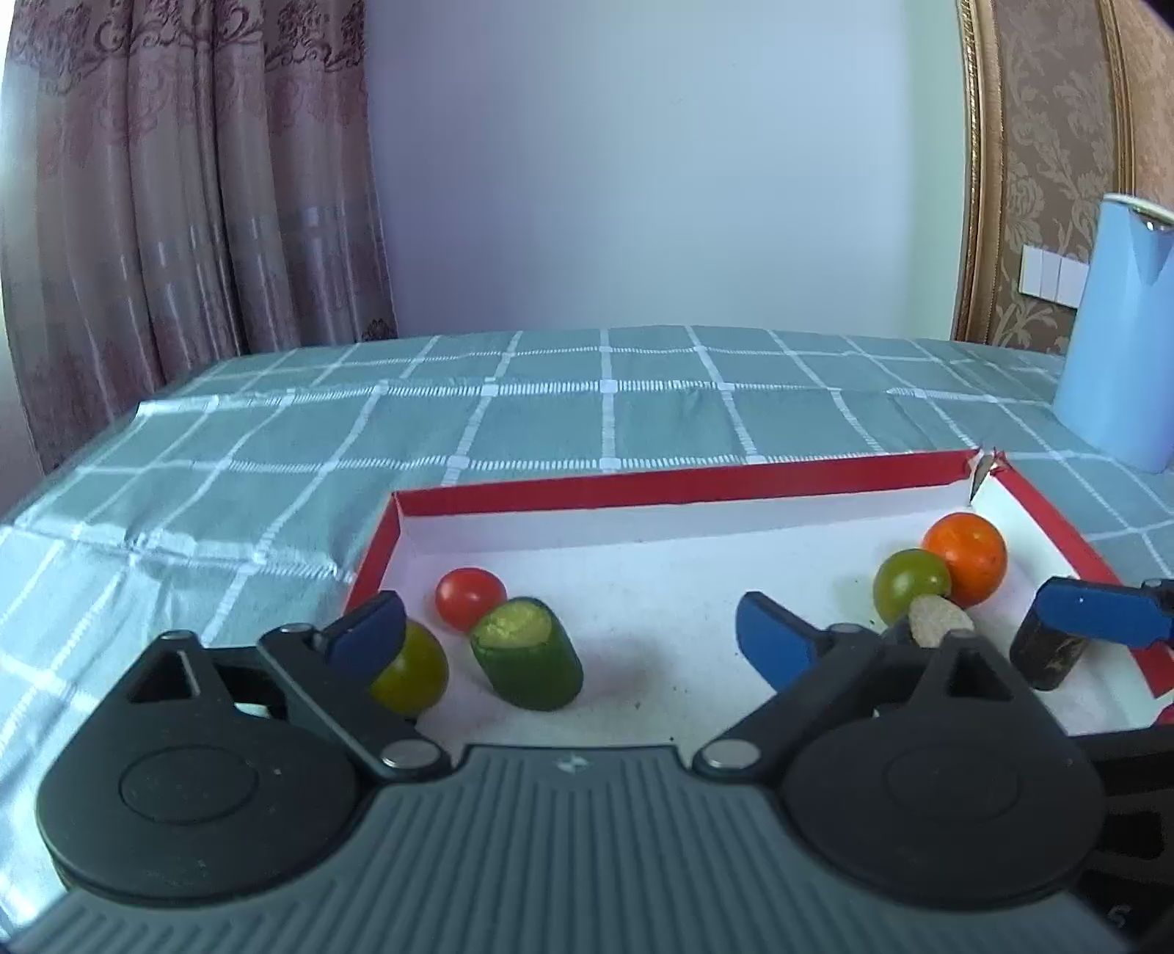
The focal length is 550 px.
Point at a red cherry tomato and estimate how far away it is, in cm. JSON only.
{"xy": [470, 591], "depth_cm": 20.2}
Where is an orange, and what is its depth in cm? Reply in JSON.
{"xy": [968, 541], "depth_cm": 19.0}
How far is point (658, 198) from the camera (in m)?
0.97
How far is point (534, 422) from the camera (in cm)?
38.1
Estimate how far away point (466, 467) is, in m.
0.33
